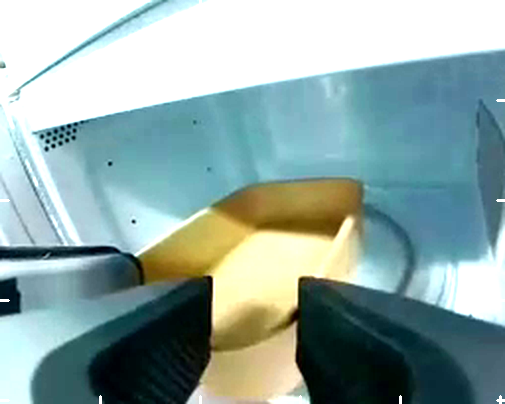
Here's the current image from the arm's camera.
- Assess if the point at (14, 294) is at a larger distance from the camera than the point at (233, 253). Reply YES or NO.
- NO
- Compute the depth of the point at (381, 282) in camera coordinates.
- 0.224 m
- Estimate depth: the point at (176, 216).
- 0.342 m
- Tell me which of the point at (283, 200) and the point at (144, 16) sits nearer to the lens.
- The point at (144, 16)
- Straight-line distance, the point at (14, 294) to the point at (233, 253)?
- 0.134 m
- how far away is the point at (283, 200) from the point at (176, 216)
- 0.171 m
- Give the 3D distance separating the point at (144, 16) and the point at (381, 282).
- 0.233 m
